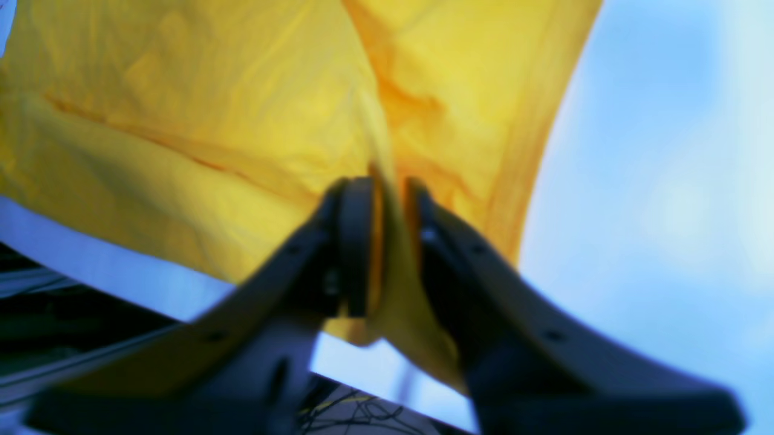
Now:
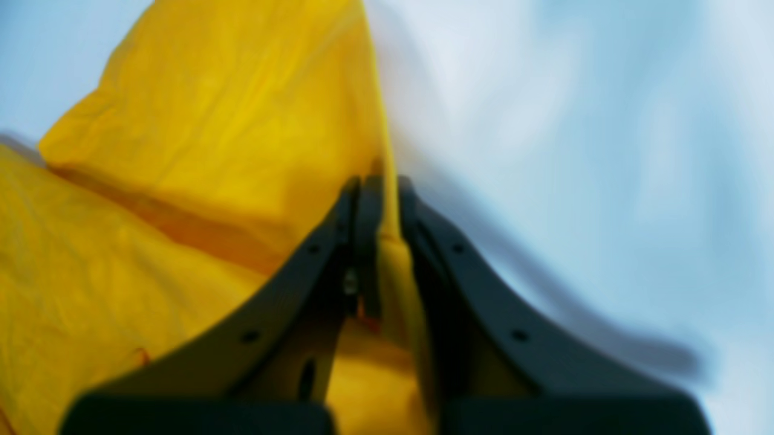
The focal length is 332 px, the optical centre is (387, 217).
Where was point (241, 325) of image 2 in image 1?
on the gripper
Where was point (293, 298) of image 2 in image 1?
on the gripper
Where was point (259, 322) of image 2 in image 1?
on the gripper
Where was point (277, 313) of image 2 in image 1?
on the gripper
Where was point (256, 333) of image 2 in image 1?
on the gripper
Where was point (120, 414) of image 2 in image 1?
on the gripper
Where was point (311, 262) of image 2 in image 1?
on the gripper
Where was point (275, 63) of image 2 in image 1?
out of view
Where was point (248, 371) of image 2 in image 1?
on the gripper
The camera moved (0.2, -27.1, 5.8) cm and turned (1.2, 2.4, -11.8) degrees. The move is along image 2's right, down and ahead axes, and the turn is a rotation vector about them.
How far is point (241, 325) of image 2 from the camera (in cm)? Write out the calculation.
In image 1: it moves with the camera, so can't triangulate
Depth ≈ 6.1 cm
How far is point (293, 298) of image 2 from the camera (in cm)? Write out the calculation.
In image 1: it moves with the camera, so can't triangulate
Depth ≈ 6.8 cm
